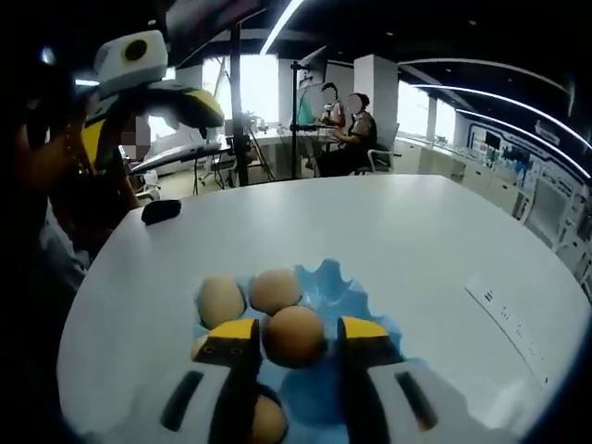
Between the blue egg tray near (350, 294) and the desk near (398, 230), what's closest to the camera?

The blue egg tray.

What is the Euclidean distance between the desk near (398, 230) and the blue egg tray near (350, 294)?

~196 mm.

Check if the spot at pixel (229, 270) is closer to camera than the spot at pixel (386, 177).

Yes.

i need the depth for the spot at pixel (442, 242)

~266 mm.

